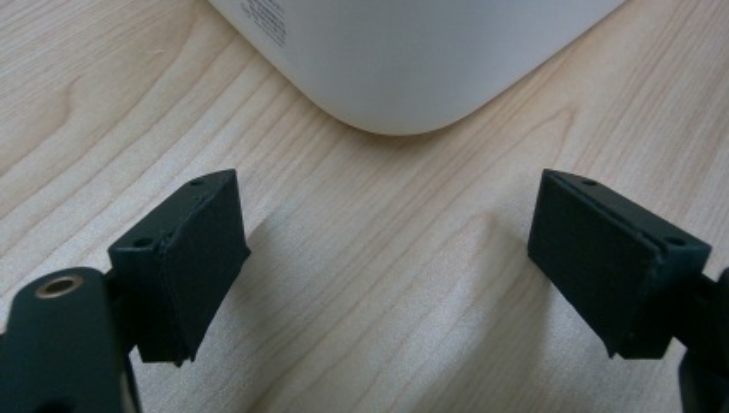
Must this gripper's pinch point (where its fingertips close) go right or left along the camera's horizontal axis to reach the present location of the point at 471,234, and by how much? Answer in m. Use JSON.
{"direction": "right", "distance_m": 0.029}

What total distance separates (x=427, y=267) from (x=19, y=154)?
139 mm

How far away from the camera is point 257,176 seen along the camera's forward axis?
12.3cm

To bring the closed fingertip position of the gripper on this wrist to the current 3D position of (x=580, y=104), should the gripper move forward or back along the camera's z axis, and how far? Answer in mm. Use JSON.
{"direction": "forward", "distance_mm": 32}

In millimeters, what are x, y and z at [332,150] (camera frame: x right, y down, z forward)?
(-11, -19, 128)

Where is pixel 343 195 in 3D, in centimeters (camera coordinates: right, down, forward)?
(-0.7, -0.4, 12.1)

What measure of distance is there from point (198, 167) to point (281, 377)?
0.234ft

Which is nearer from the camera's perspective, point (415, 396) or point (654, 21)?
point (415, 396)

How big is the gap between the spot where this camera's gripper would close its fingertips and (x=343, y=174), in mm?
21

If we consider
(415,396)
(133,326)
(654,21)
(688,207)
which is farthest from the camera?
(654,21)

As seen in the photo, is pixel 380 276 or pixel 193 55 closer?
pixel 380 276

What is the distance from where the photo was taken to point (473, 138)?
13.2 centimetres

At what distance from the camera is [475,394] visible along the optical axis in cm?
10.0

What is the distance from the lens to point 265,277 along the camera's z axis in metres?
0.11

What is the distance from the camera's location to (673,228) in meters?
0.07

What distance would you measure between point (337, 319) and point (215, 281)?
3.8cm

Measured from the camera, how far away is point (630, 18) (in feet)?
0.52

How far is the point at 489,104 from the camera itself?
5.39 inches

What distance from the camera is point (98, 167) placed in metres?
0.12

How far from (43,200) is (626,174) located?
19.3 centimetres

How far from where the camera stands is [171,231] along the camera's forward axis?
6.9cm

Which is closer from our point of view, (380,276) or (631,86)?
(380,276)

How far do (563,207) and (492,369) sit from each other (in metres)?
0.05

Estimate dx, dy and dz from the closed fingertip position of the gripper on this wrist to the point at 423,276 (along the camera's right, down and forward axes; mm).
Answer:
(13, 26, 5)

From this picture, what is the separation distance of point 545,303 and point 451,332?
30 millimetres

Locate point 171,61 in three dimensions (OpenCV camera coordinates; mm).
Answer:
(-73, -55, 140)

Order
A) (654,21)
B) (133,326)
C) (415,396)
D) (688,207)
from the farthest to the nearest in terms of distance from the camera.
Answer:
(654,21), (688,207), (415,396), (133,326)
